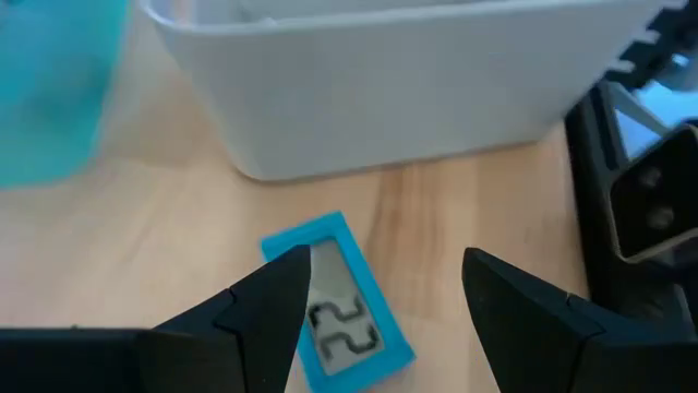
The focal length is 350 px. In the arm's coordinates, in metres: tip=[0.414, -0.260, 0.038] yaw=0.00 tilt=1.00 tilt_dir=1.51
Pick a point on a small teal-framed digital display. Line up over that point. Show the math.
Small teal-framed digital display: pixel (339, 320)
Where the gripper would land: (374, 291)
Offset right in the picture ≈ -0.012 m
Offset up in the picture ≈ -0.010 m
Picture right, in the arm's axes = (cos(yaw), sin(yaw)) = (cos(0.00), sin(0.00)) = (1.000, 0.000)
Picture up, in the arm's axes = (-sin(yaw), cos(yaw)) = (0.000, 1.000)
Move = offset right × picture right + offset up × picture up = -0.012 × (1.000, 0.000) + (-0.010) × (0.000, 1.000) = (-0.012, -0.010) m
Goal = tip + move = (0.414, -0.260) + (-0.012, -0.010) = (0.402, -0.270) m
Distance to move = √((-0.012)² + (-0.010)²) = 0.016 m
Lined up before moving (within 0.02 m)? 0.016 < 0.02, so yes
